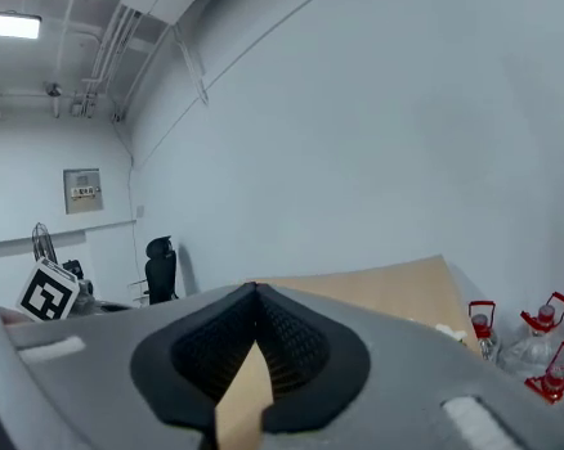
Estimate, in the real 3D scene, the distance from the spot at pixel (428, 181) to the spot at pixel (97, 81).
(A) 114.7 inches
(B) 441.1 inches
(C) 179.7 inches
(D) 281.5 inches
(A) 114.7 inches
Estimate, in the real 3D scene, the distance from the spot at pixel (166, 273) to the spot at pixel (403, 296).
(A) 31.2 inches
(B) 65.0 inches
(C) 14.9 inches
(B) 65.0 inches
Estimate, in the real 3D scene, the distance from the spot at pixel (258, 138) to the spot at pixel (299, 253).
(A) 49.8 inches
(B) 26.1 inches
(B) 26.1 inches
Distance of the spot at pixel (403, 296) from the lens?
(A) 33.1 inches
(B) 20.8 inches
(B) 20.8 inches
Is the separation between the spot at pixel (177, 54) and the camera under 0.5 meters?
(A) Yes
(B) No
(B) No
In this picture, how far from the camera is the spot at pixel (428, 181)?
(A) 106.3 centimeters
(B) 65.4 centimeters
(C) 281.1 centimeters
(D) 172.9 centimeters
(B) 65.4 centimeters
